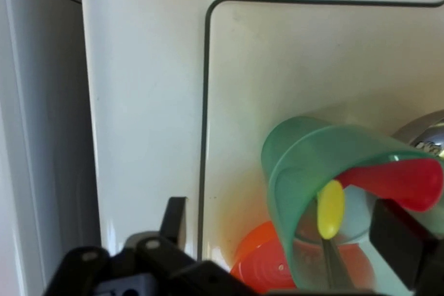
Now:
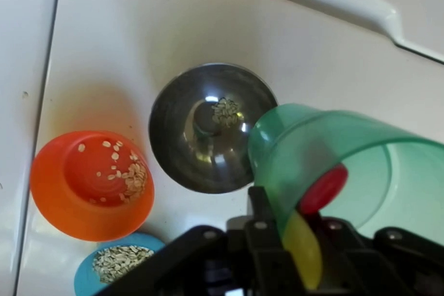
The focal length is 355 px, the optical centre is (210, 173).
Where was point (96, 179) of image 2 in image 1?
[277, 274]
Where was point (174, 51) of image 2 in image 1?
[353, 103]
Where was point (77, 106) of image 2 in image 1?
[245, 197]
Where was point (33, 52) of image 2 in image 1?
[189, 150]
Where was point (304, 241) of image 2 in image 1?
on the gripper
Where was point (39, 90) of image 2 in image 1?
[199, 190]
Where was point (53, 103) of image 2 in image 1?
[216, 201]
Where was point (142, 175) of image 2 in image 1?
hidden
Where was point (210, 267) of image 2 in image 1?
on the gripper
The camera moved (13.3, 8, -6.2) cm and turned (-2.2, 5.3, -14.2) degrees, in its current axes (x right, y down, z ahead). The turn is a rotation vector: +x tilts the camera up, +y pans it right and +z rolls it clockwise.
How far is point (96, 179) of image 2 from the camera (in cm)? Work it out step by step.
Same point in image 1: (277, 274)
Lens distortion: small
With the camera's turn undone = (277, 274) rotated by (2.2, -5.3, 14.2) degrees = (219, 268)
Parallax in x = 219 − 96 = 123 px
Pixels from centre = 219 − 210 = 9 px
Depth = (focal length × move right − pixels from centre × move ahead) ÷ parallax = (355 × 13.3 − 9 × (-6.2)) ÷ 123 = (4721.5 − (-55.8)) ÷ 123 = 4777.3 ÷ 123 = 38.8 cm
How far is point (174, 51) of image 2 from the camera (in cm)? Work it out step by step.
Same point in image 1: (353, 103)
Lens distortion: small
With the camera's turn undone = (353, 103) rotated by (2.2, -5.3, 14.2) degrees = (331, 124)
Parallax in x = 331 − 174 = 157 px
Pixels from centre = 331 − 210 = 121 px
Depth = (focal length × move right − pixels from centre × move ahead) ÷ parallax = (355 × 13.3 − 121 × (-6.2)) ÷ 157 = (4721.5 − (-750.2)) ÷ 157 = 5471.7 ÷ 157 = 34.9 cm
